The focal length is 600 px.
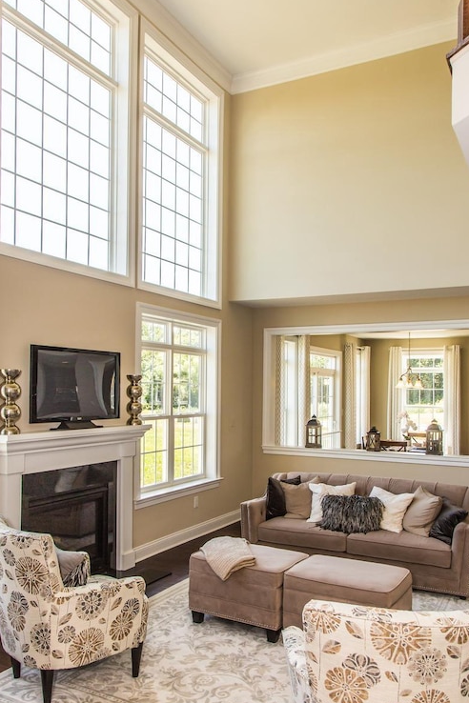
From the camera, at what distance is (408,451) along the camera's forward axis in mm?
7659

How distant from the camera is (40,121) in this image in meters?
4.81

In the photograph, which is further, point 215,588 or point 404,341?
point 404,341

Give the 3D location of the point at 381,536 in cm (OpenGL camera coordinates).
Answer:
(122, -153, -486)

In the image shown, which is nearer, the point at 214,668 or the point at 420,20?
the point at 214,668

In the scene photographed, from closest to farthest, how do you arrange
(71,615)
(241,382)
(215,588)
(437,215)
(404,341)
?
(71,615) < (215,588) < (437,215) < (241,382) < (404,341)

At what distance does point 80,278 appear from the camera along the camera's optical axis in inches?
195

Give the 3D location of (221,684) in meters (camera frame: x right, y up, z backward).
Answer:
(-0.07, -1.82, -3.15)

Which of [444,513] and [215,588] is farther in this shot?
[444,513]

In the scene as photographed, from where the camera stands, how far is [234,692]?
10.1 feet

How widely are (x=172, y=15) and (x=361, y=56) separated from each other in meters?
2.11

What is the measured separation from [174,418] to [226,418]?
1034mm

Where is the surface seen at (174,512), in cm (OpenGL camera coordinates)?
(-63, -169, -617)

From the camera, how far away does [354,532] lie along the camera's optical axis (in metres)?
5.01

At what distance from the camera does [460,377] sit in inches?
362

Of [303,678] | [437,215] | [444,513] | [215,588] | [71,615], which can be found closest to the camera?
[303,678]

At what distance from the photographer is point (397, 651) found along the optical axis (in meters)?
1.83

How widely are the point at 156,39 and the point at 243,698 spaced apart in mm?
5838

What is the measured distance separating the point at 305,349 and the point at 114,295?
365cm

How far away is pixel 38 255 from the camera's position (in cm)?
451

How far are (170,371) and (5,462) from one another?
8.35 ft

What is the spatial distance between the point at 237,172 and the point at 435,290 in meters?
2.82

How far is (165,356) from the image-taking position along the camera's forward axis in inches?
249
